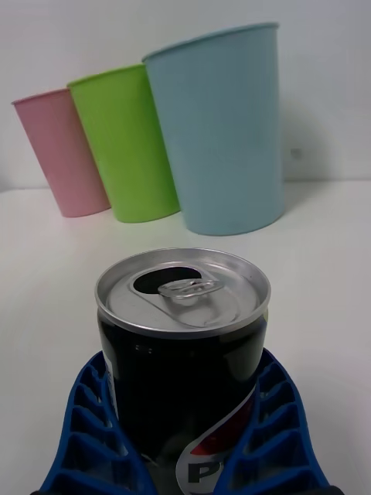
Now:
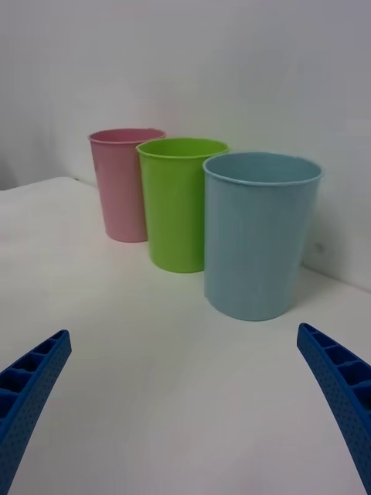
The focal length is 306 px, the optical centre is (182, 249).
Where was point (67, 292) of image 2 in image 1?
[24, 270]
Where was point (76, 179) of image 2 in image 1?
[22, 189]
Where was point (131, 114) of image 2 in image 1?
[60, 86]
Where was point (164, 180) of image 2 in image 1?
[105, 105]
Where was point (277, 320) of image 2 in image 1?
[277, 225]
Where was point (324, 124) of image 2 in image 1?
[264, 6]
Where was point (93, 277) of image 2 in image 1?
[54, 250]
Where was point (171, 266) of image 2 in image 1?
[141, 215]
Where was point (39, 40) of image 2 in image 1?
out of view
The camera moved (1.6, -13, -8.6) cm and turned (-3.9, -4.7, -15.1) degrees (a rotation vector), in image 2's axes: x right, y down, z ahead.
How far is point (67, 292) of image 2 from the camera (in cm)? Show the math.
Match in image 1: (24, 270)
Lens distortion: small
With the camera's turn undone = (24, 270) rotated by (3.9, 4.7, 15.1) degrees = (57, 212)
Parallax in y = 212 - 292 = -80 px
Pixels from centre = 212 - 249 = -37 px
Depth = (focal length × move down - pixels from centre × move ahead) / parallax = (306 × (-13) - (-37) × (-8.6)) / (-80) = (-3978 - 318.2) / (-80) = -4296.2 / (-80) = 53.7 cm
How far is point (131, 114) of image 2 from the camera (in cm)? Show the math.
Match in image 1: (60, 86)
Lens distortion: small
With the camera's turn undone = (60, 86) rotated by (3.9, 4.7, 15.1) degrees = (133, 39)
Parallax in y = 39 - 114 = -75 px
Pixels from centre = 39 - 249 = -210 px
Depth = (focal length × move down - pixels from centre × move ahead) / parallax = (306 × (-13) - (-210) × (-8.6)) / (-75) = (-3978 - 1806) / (-75) = -5784 / (-75) = 77.1 cm
